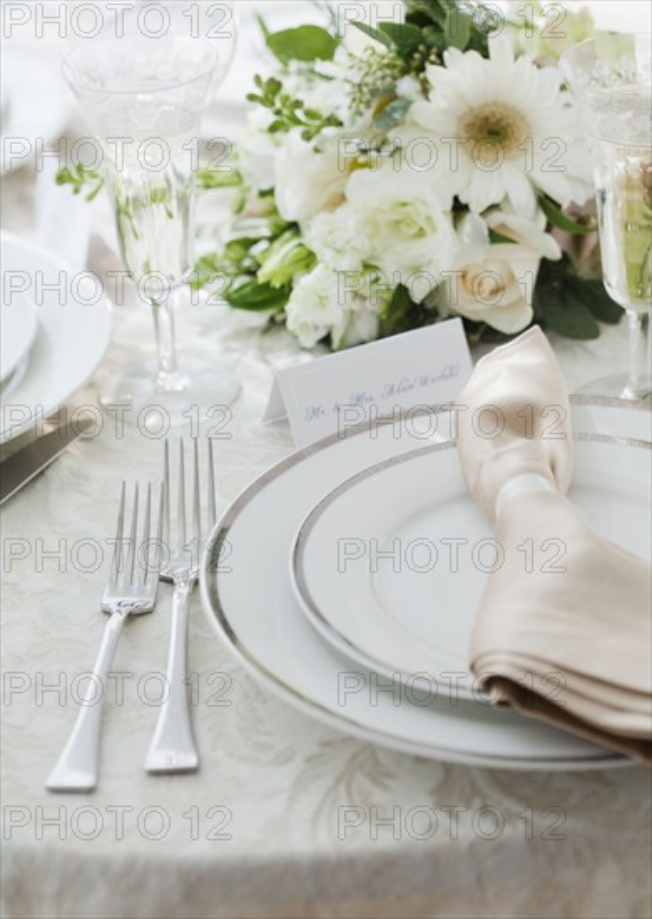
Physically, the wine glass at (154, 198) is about 20.6 centimeters in length.
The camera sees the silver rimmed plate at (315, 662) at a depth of 87.1 centimeters.
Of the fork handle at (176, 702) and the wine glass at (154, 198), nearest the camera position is the fork handle.
